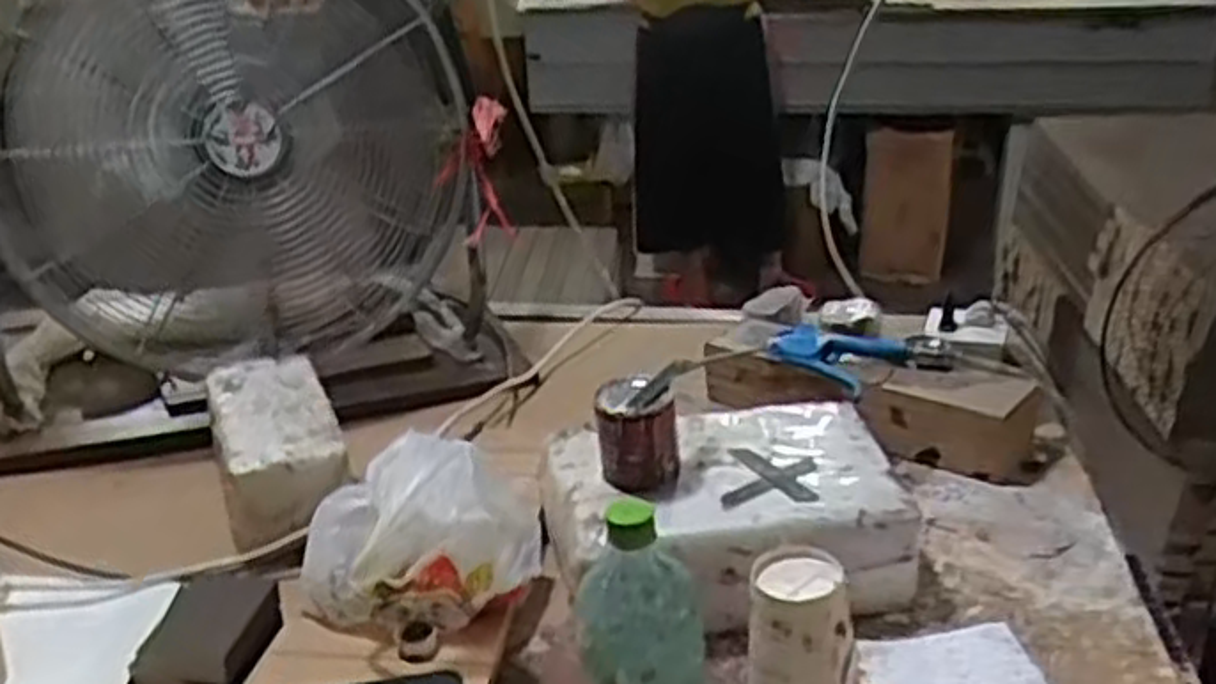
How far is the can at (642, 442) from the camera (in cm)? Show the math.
Edges: (636, 374), (636, 494)
True size ≈ 9.8 cm
Size in the image = 494 - 374 = 120 px
Focal length ≈ 1140 px
Depth = focal length × true size / size in the image = 1140 × 9.8 / 120 = 93.1 cm
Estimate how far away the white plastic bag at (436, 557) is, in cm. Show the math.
Edges: (325, 625), (505, 475)
True size ≈ 18.7 cm
Size in the image = √((505 - 325)² + (625 - 475)²) = 234 px
Depth = focal length × true size / size in the image = 1140 × 18.7 / 234 = 91.1 cm
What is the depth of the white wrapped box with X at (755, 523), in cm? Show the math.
Edges: (550, 542), (914, 499)
True size ≈ 30.8 cm
Size in the image = √((914 - 550)² + (542 - 499)²) = 367 px
Depth = focal length × true size / size in the image = 1140 × 30.8 / 367 = 95.7 cm
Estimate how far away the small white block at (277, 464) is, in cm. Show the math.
Edges: (255, 359), (288, 534)
True size ≈ 17.2 cm
Size in the image = √((288 - 255)² + (534 - 359)²) = 178 px
Depth = focal length × true size / size in the image = 1140 × 17.2 / 178 = 110.2 cm
